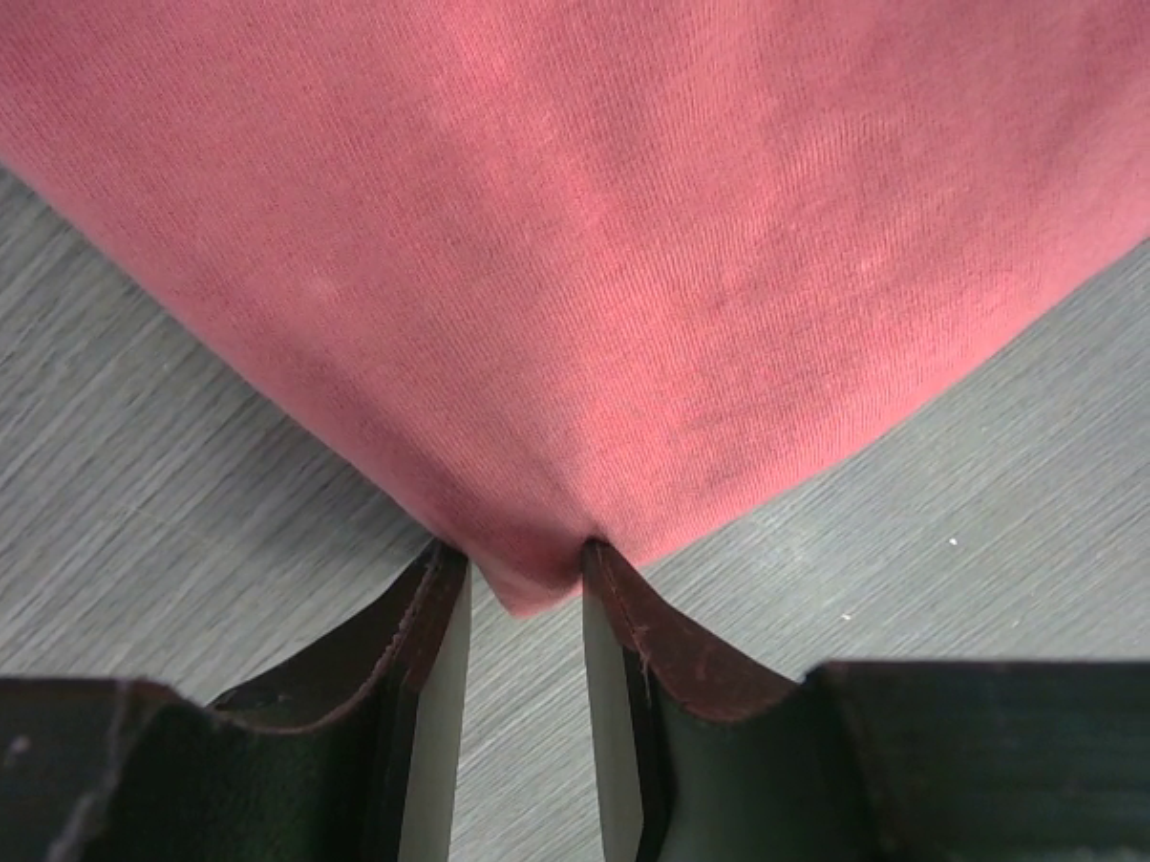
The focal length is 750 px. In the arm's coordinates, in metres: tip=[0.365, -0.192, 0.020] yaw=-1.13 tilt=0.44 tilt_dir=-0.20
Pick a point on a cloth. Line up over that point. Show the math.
Cloth: at (587, 268)
Where the gripper would land: (523, 554)
Error right in the picture ≈ 0.010 m
Error up in the picture ≈ 0.057 m
Picture right, in the arm's axes = (cos(yaw), sin(yaw)) = (cos(-1.13), sin(-1.13)) = (0.427, -0.904)
Picture up, in the arm's axes = (-sin(yaw), cos(yaw)) = (0.904, 0.427)
Move = error right × picture right + error up × picture up = 0.010 × (0.427, -0.904) + 0.057 × (0.904, 0.427) = (0.056, 0.015) m
New position = tip + move = (0.365, -0.192) + (0.056, 0.015) = (0.421, -0.177) m
Length of the move = √(0.056² + 0.015²) = 0.058 m
Lined up to begin with (within 0.02 m)? 0.058 ≥ 0.02, so no
